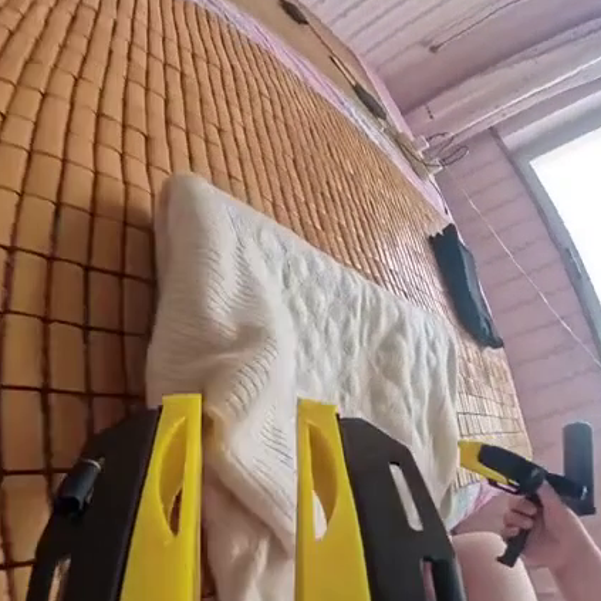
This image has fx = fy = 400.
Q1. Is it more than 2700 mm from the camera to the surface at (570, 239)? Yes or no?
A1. no

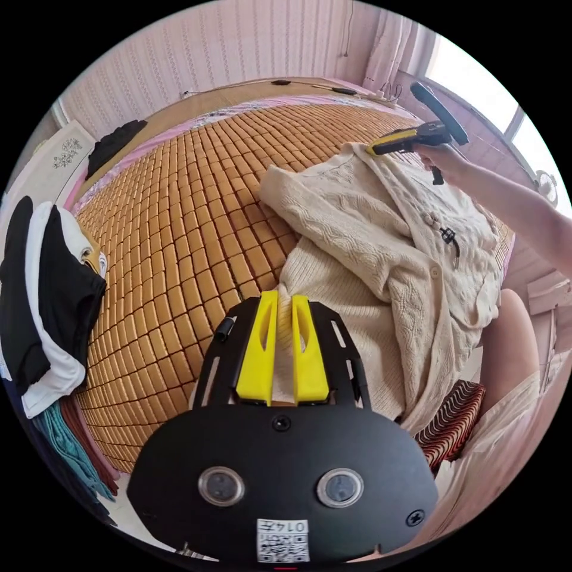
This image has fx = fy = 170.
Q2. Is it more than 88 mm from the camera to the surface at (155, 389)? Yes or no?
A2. yes

